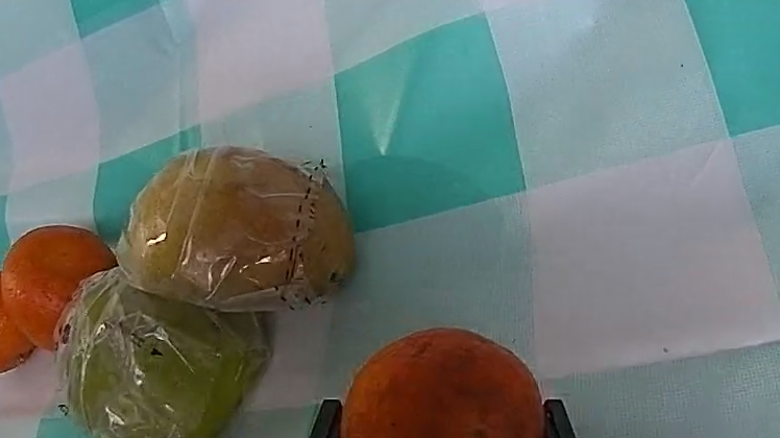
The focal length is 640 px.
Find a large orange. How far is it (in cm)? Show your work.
Pixel: (439, 430)
Opposite edges: (340, 432), (543, 432)
Span in the image = 543 - 340 = 203 px
Actual span ~ 3.5 cm
Distance from the camera = focal length * actual span / span in the image = 640 * 3.5 / 203 = 11.0 cm
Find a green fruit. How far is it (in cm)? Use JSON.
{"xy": [162, 373], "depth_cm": 14.7}
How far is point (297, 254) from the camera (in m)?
0.157
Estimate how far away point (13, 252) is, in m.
0.187
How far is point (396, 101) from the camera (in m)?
0.195
